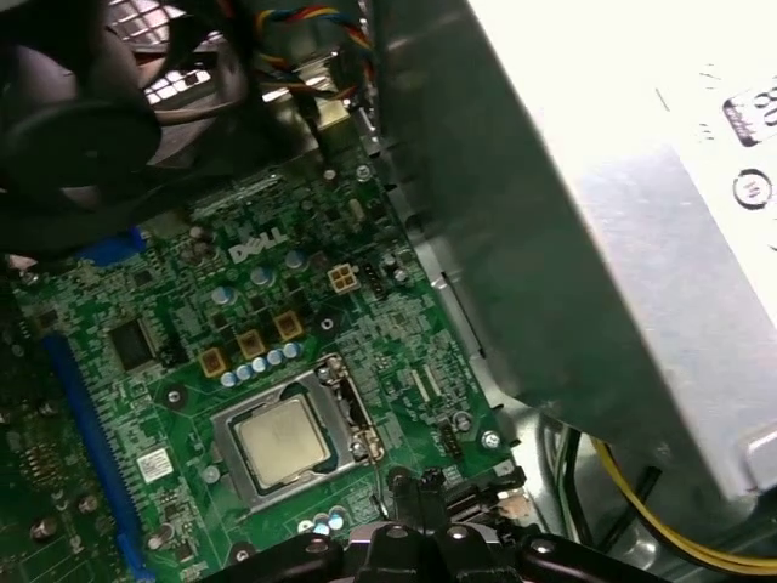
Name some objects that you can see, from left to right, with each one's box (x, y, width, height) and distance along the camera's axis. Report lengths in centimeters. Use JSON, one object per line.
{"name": "green computer motherboard", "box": [0, 138, 511, 444], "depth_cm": 21.1}
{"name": "black cooling fan", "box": [0, 0, 262, 257], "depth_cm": 11.5}
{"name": "blue expansion slot", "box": [42, 334, 113, 248], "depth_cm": 20.6}
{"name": "silver metal power supply", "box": [370, 0, 407, 498], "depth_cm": 7.5}

